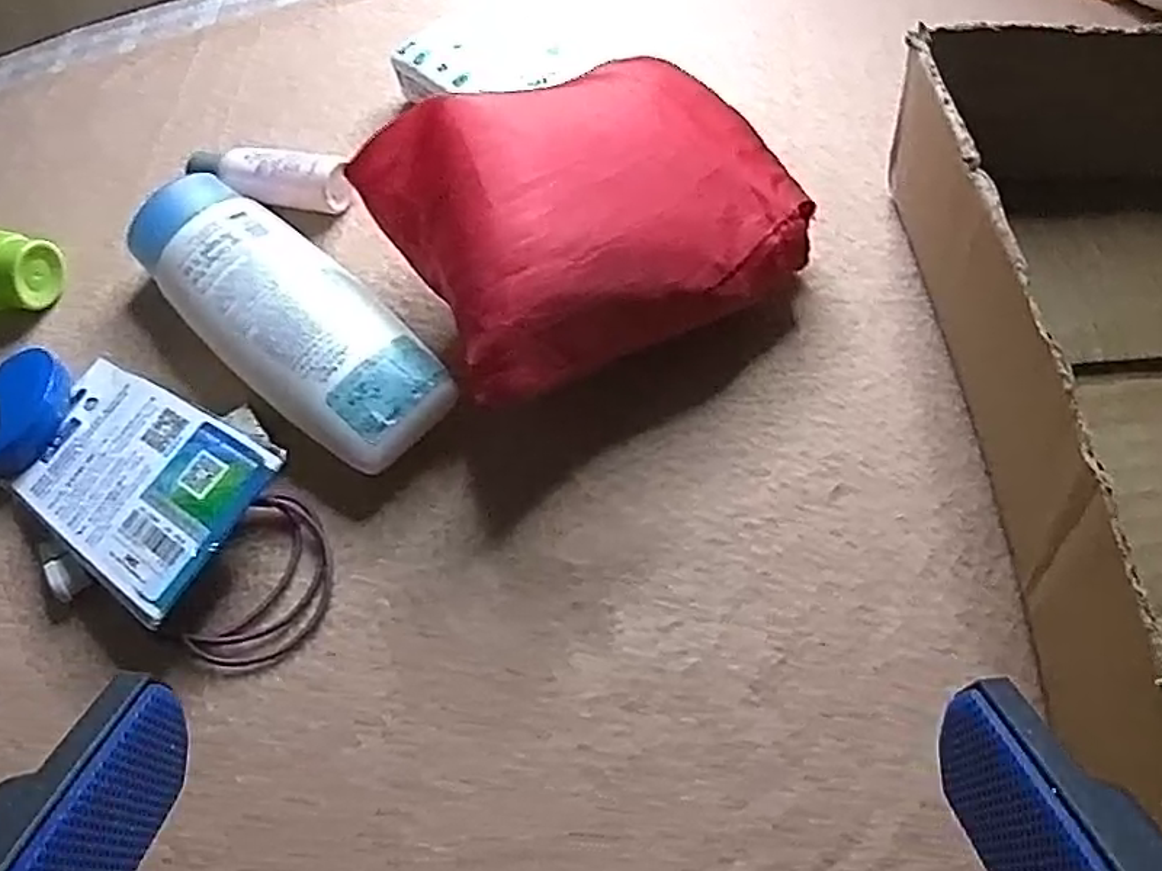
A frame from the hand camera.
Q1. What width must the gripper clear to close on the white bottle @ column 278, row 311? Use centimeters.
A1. 4 cm.

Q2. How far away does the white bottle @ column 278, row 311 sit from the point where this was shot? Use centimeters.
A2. 25 cm.

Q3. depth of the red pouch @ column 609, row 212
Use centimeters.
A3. 23 cm.

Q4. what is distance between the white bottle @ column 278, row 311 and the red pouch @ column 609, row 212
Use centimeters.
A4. 10 cm.

